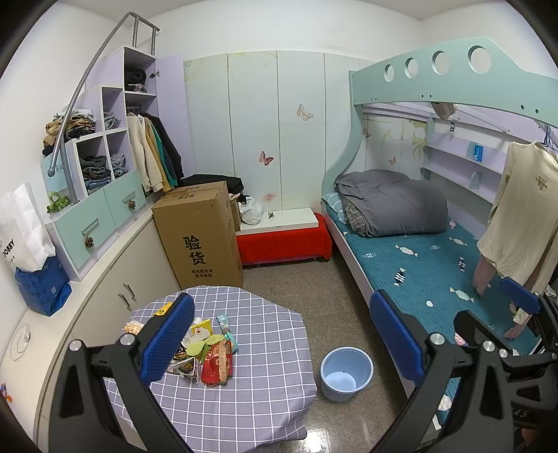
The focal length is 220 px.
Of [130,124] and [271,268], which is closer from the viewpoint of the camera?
[130,124]

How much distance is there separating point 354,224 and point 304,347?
107.7cm

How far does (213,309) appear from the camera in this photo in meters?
0.615

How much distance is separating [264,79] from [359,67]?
0.844m

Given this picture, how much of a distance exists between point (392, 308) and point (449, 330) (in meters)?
1.013

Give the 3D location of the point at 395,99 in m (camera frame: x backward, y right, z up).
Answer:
(-0.936, 0.668, 0.772)

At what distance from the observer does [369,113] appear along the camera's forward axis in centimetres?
157.2

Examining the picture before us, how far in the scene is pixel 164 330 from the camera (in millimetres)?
78

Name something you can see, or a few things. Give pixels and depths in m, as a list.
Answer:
- light blue bucket (346, 369): 0.961 m
- grey checked cloth (265, 383): 0.403 m
- bunk bed (419, 265): 1.106 m
- red-covered low bench (284, 244): 1.737 m
- tall cardboard box (199, 237): 1.248 m

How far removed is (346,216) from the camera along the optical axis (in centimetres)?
157.9

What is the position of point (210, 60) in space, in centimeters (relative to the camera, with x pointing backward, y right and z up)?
(-125.9, -57.5, 141.2)

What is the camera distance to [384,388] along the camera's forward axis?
0.836 metres

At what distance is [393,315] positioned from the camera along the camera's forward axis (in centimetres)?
8.4

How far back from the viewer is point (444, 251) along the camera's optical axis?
118.7 cm

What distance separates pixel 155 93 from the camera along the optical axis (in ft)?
4.097

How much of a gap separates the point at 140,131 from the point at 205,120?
614mm

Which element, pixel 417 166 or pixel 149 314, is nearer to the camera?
pixel 149 314

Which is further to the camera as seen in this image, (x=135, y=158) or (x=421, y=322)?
(x=135, y=158)
